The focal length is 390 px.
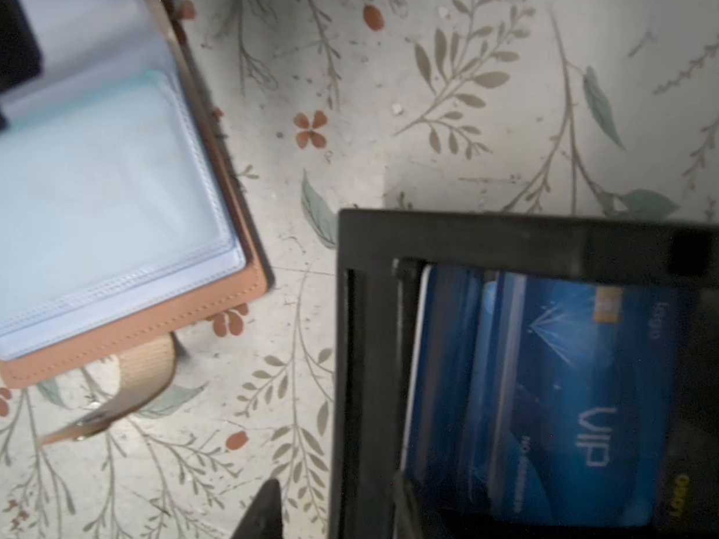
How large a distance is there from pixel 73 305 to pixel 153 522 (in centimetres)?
9.0

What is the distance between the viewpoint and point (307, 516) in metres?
0.157

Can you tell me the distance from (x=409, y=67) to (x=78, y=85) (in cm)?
10.6

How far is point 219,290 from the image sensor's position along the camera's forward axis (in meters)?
0.137

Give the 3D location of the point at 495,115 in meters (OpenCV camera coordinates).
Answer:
(0.046, -0.049, 0.137)

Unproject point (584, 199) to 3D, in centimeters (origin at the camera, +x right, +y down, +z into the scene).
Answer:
(8.0, -2.3, 14.3)

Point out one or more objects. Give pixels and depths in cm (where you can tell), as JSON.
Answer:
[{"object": "black bin", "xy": [530, 235]}, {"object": "blue VIP card", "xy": [560, 397], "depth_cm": 13.2}, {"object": "holder", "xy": [75, 199], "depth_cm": 12.5}]

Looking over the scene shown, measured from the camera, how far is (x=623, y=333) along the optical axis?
12.9 centimetres

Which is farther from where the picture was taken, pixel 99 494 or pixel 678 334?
pixel 99 494

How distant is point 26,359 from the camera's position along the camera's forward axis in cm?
13.7

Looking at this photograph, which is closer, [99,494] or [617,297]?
[617,297]

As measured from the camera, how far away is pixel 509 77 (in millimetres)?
135

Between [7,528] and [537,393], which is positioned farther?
[7,528]

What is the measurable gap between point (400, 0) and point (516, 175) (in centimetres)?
6.6

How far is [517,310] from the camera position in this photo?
12.7 cm

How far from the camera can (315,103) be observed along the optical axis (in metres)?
0.134

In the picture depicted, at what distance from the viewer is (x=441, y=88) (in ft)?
0.443

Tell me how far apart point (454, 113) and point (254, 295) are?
91mm
